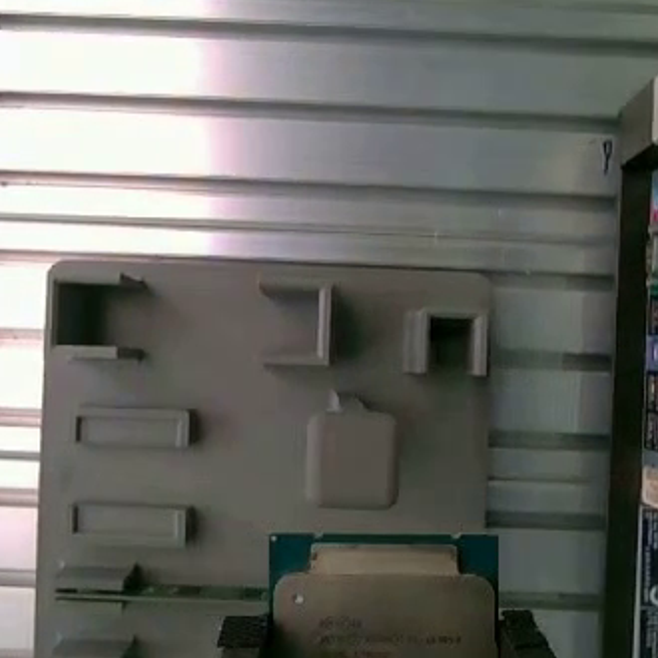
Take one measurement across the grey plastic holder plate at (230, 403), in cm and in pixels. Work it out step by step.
Physical size ≈ 21.6 cm
Opposite edges: (42, 471), (485, 483)
Apparent size = √((485 - 42)² + (483 - 471)²) = 443 px
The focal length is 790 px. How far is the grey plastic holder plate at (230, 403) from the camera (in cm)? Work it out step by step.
Distance = focal length · physical size / apparent size = 790 · 21.6 / 443 = 38.5 cm
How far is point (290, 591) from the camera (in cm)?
15.1
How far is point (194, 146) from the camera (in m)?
0.396
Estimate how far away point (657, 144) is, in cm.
34.0
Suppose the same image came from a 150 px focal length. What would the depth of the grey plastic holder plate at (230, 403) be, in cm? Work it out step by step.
Distance = focal length · physical size / apparent size = 150 · 21.6 / 443 = 7.3 cm
